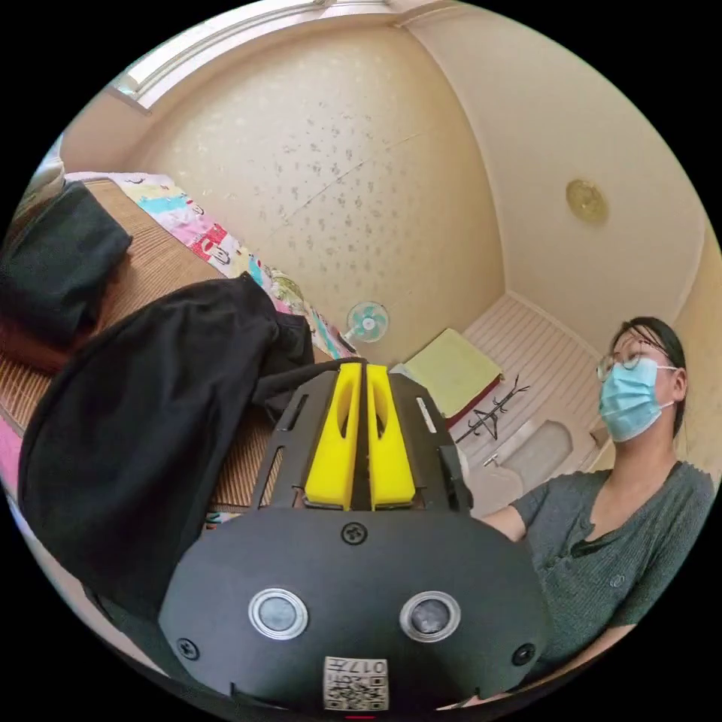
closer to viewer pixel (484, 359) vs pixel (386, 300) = pixel (386, 300)
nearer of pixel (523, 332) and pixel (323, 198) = pixel (323, 198)
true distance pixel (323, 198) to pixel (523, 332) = 3.1 m
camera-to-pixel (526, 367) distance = 2.4 m
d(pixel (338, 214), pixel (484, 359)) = 2.3 m
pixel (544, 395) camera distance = 2.1 m
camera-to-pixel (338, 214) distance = 1.3 m
